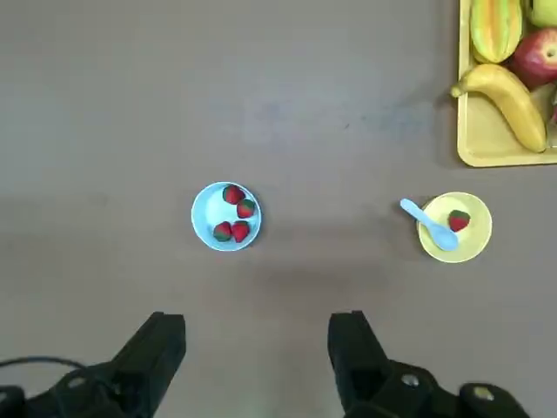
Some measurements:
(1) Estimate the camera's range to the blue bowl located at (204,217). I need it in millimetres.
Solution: 598 mm
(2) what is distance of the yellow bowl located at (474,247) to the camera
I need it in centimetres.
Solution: 55.8 cm
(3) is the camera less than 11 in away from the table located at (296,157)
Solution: No
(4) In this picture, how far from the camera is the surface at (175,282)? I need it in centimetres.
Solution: 64.5 cm
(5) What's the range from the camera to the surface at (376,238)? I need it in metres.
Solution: 0.608 m
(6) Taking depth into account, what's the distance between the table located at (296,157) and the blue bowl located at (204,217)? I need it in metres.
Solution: 0.195 m
